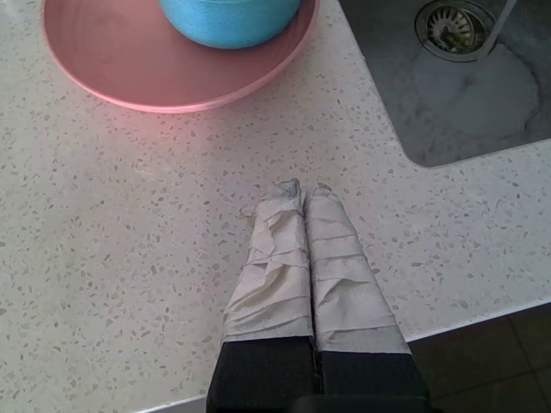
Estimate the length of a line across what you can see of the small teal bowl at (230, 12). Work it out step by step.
True size ≈ 9.1 cm
Endpoints: (164, 12), (295, 12)
Size in the image = 295 - 164 = 131 px
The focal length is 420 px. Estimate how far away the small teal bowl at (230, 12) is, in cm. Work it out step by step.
Depth = focal length * true size / size in the image = 420 * 9.1 / 131 = 29.2 cm
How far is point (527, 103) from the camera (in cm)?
29.9
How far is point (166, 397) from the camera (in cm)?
24.1
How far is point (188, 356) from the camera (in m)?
0.248
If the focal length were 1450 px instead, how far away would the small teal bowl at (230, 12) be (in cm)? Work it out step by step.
Depth = focal length * true size / size in the image = 1450 * 9.1 / 131 = 100.7 cm
